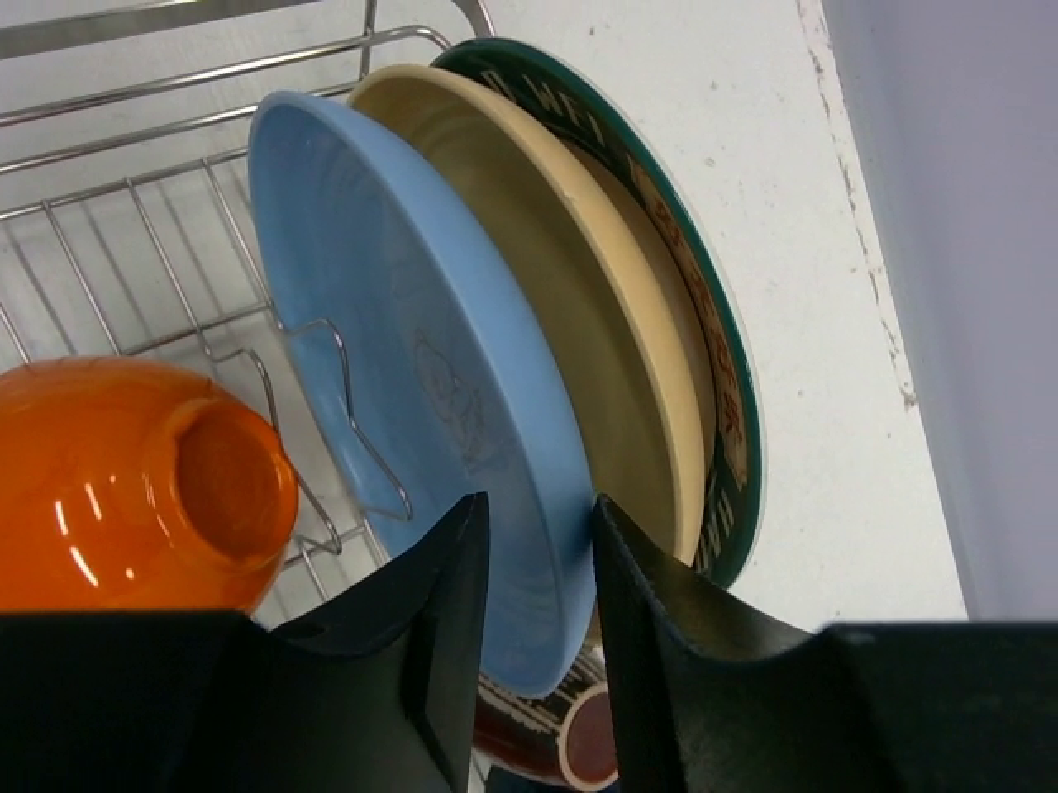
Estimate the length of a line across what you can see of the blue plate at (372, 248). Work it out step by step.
True size ≈ 15.7 cm
Edge pixels: (306, 95), (566, 671)
Size in pixels = √((566 - 306)² + (671 - 95)²) = 632 px
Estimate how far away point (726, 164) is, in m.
0.383
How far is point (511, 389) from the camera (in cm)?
13.0
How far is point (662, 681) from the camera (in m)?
0.060
